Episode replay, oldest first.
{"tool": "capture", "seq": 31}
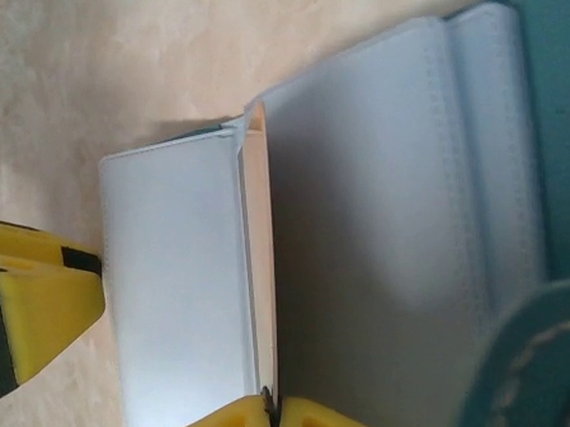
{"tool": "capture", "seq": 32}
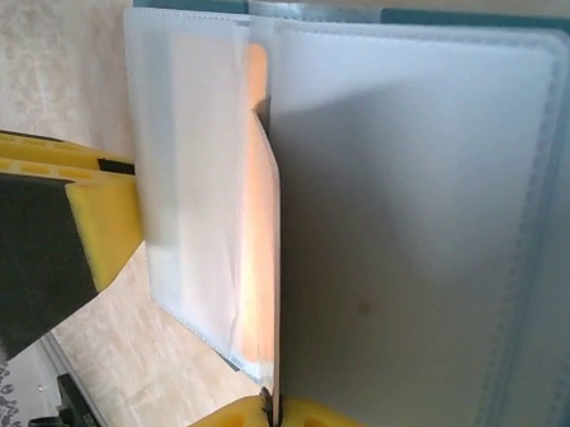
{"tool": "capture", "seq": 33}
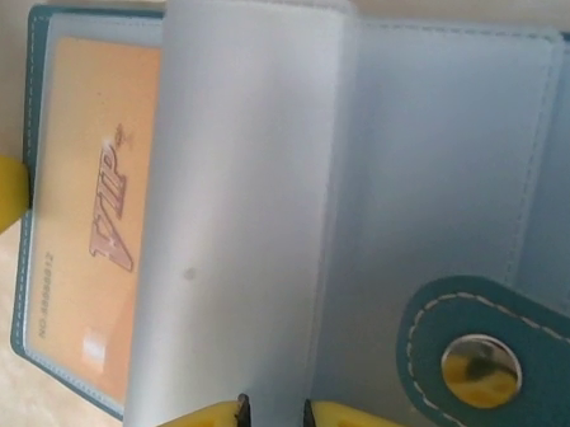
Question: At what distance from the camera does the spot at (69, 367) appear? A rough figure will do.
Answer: 143 mm

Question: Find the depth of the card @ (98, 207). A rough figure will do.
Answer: 124 mm

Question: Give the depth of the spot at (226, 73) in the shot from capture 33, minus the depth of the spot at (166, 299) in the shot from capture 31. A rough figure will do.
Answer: -50 mm

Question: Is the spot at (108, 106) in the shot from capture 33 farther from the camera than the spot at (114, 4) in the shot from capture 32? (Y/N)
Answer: N

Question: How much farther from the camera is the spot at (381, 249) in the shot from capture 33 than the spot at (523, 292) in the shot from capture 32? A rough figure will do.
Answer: 20 mm

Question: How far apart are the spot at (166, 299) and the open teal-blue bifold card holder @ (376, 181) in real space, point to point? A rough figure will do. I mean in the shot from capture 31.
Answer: 75 mm

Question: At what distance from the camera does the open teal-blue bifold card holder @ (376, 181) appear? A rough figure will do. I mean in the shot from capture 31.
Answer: 104 mm

